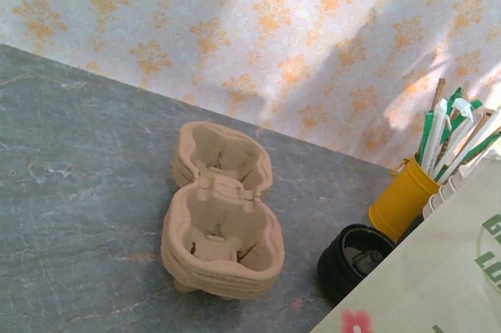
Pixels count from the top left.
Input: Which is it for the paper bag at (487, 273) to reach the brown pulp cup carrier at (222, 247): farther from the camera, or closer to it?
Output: Farther
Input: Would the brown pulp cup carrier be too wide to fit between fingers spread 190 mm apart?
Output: No
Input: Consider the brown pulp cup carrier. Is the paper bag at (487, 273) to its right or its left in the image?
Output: Right
